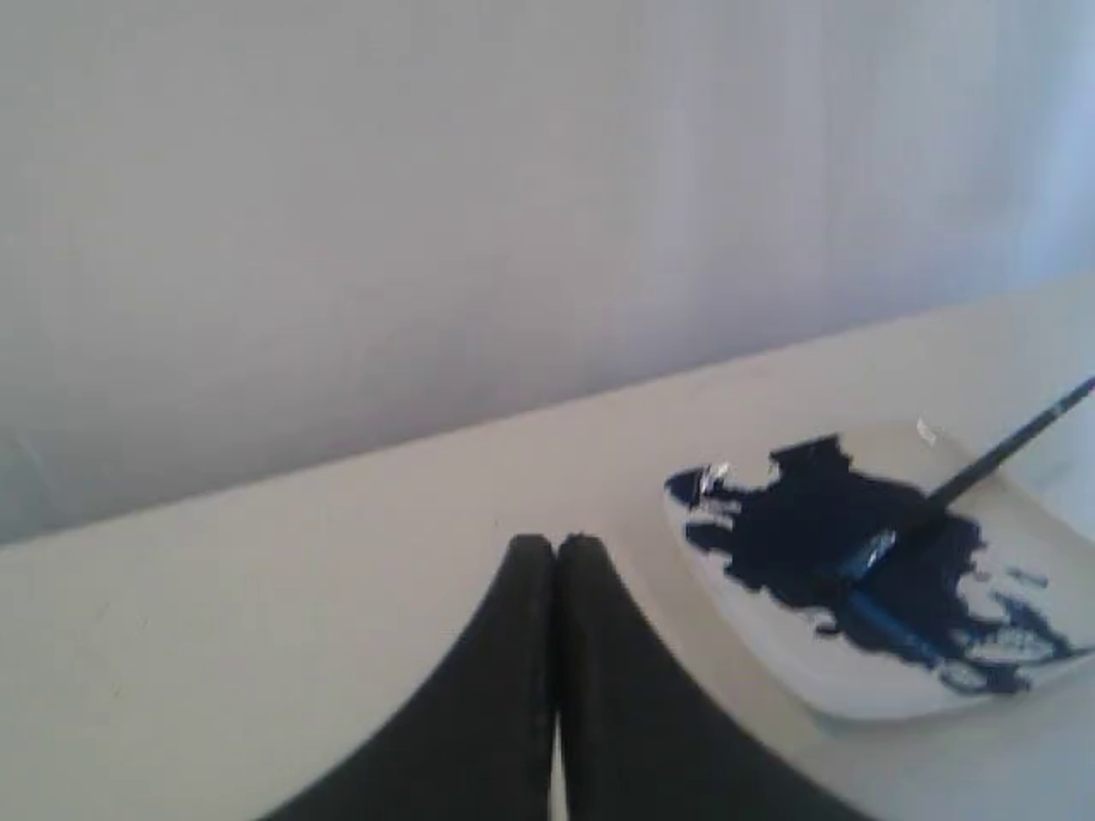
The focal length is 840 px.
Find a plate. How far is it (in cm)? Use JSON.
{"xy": [804, 673], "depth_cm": 46.9}
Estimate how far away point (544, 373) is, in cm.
77.7
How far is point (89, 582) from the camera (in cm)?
60.4
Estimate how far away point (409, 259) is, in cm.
66.9
